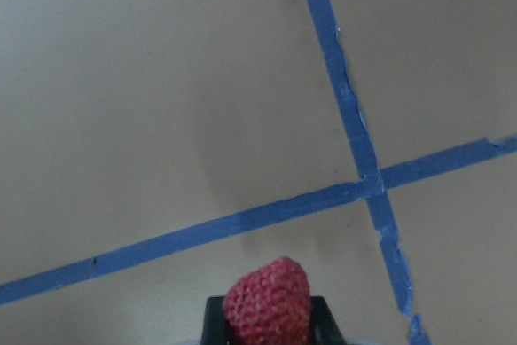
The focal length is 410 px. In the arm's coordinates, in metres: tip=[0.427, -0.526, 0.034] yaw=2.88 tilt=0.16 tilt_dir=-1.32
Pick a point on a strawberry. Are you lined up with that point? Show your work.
Strawberry: pixel (267, 308)
Spot straight below the gripper: (265, 322)
Gap right in the picture ≈ 0.001 m
Gap up in the picture ≈ 0.013 m
Picture right, in the arm's axes = (cos(yaw), sin(yaw)) = (cos(2.88), sin(2.88)) = (-0.966, 0.259)
Picture up, in the arm's axes = (-sin(yaw), cos(yaw)) = (-0.259, -0.966)
Move = gap right × picture right + gap up × picture up = 0.001 × (-0.966, 0.259) + 0.013 × (-0.259, -0.966) = (-0.004, -0.012) m
Goal = tip + move = (0.427, -0.526) + (-0.004, -0.012) = (0.423, -0.538) m
Distance to move = √((-0.004)² + (-0.012)²) = 0.013 m
Lined up (within 0.02 m)? 0.013 < 0.02, so yes
